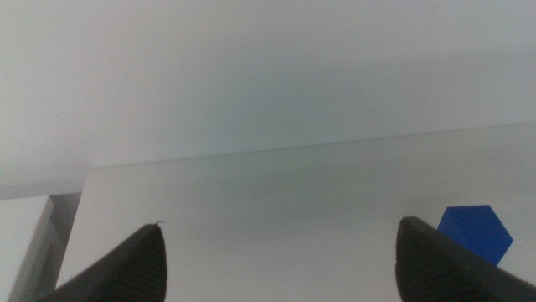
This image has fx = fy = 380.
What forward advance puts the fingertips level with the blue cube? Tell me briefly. Roughly 26.2 centimeters ahead of the tips.
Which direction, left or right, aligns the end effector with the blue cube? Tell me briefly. From what I can see, right.
